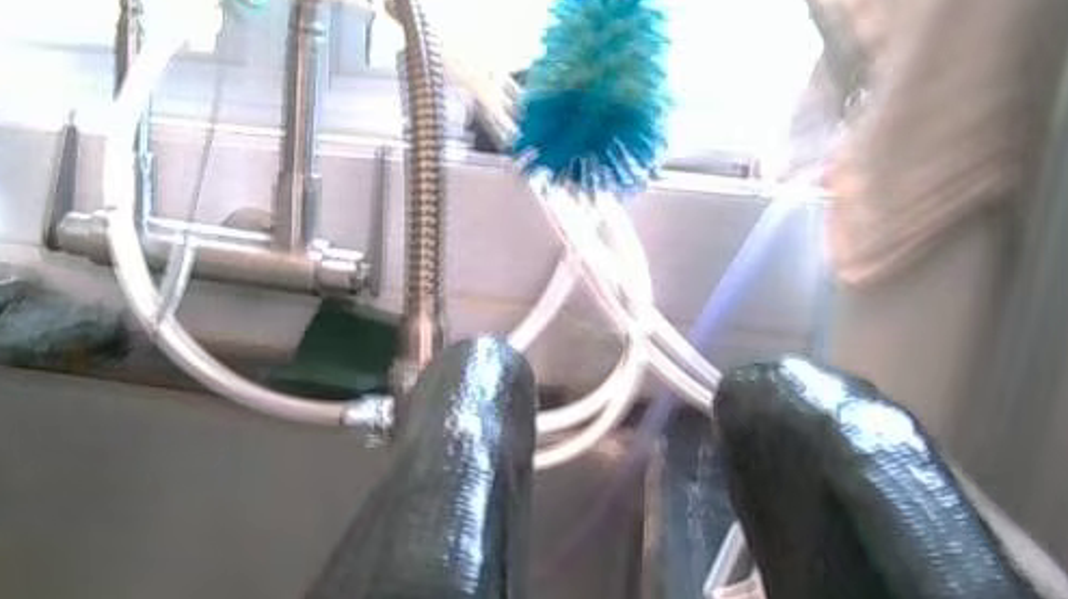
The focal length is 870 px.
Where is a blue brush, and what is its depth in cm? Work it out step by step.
Pixel: (593, 109)
Edge pixels: (549, 28), (664, 42)
Size in the image = sqrt((664 - 549)^2 + (42 - 28)^2) = 116 px
Real size: about 4.4 cm
Depth = focal length * real size / size in the image = 870 * 4.4 / 116 = 33.0 cm
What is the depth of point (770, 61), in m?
0.50
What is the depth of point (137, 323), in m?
0.51
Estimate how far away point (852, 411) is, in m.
0.07
